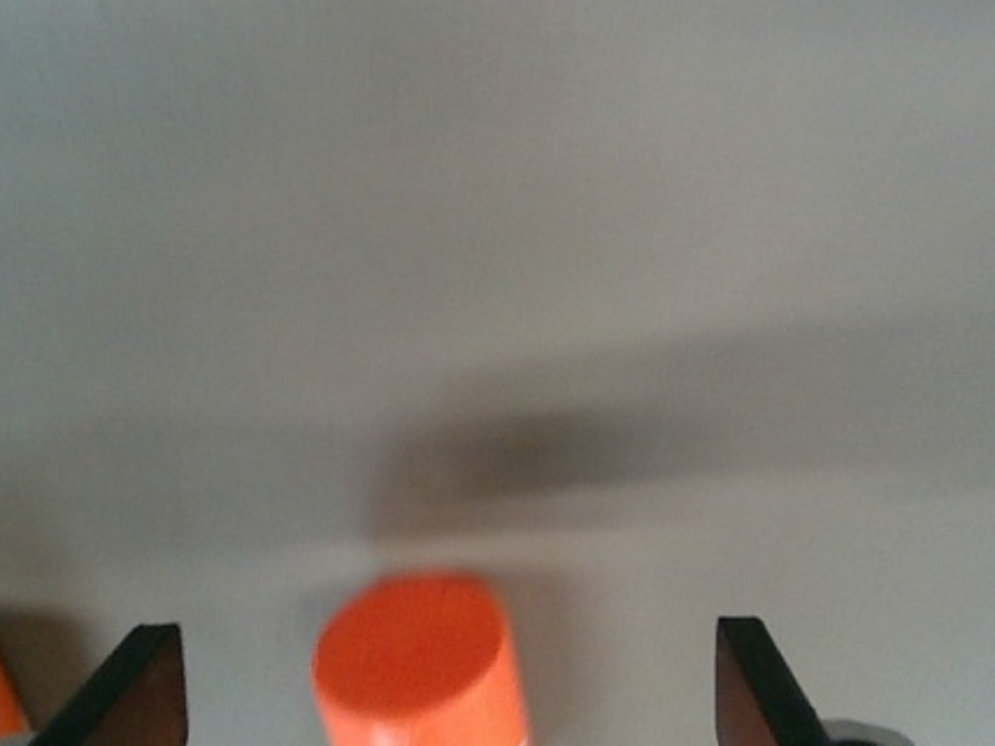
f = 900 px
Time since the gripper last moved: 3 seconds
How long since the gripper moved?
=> The gripper last moved 3 seconds ago.
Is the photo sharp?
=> No, soft and a bit blurry
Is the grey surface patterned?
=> No, the grey surface looks plain, with only shadows on it.
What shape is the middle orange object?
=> A cylinder
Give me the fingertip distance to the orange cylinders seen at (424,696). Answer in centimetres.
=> 4.0 cm
